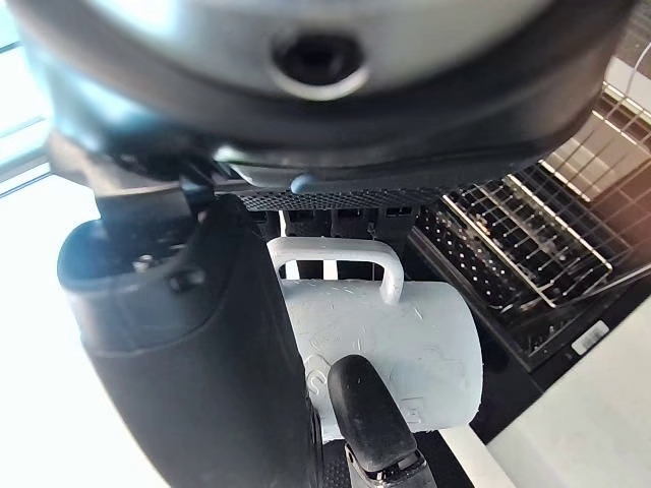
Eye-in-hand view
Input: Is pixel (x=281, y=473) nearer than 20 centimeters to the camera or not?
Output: yes
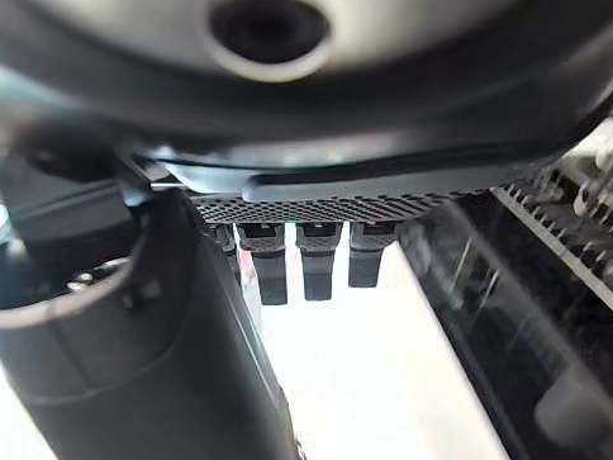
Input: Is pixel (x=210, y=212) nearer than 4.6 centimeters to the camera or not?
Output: no
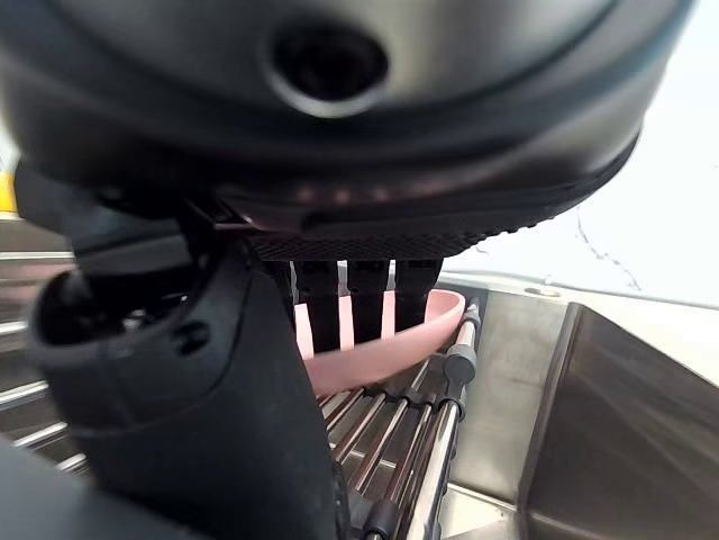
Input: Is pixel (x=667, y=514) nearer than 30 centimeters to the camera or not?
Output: yes
